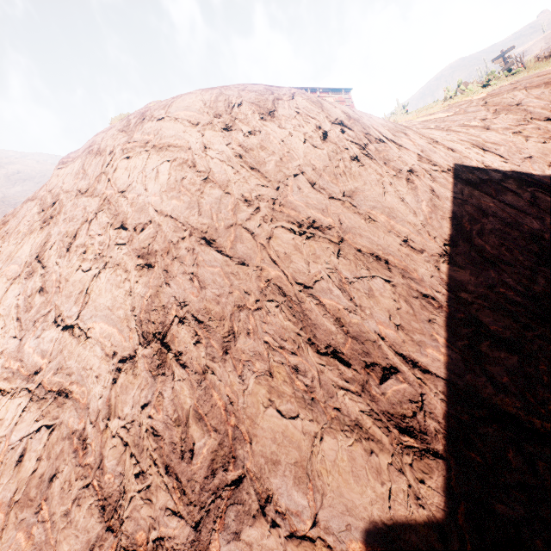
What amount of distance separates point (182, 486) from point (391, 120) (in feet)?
30.6

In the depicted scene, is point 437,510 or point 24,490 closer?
point 437,510

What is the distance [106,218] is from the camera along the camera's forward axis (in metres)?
4.88

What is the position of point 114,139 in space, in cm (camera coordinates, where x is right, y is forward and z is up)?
(-364, 624, 307)

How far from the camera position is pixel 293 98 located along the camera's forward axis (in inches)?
213

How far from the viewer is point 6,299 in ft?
15.5

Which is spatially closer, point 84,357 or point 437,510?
point 437,510

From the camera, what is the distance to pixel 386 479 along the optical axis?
229 centimetres

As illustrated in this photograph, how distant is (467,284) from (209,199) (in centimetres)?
387

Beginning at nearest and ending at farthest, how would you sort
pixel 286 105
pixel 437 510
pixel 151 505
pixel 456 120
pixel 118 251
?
pixel 437 510, pixel 151 505, pixel 118 251, pixel 286 105, pixel 456 120

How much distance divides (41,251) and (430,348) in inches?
257

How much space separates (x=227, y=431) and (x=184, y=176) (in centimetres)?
405

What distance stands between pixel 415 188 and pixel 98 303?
5077 mm

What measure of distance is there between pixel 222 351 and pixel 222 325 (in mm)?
308

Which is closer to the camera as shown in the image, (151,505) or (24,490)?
(151,505)

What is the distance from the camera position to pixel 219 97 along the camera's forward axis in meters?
5.68

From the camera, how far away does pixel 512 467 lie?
2252 mm

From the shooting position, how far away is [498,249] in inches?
149

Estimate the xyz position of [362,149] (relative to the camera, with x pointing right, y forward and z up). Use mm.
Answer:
(1502, 4781, 2189)

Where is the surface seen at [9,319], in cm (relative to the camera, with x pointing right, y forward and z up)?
(-415, 431, -69)

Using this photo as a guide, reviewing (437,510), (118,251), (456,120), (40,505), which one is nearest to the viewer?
(437,510)

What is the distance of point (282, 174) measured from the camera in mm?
4516

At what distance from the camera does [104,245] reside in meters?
4.48
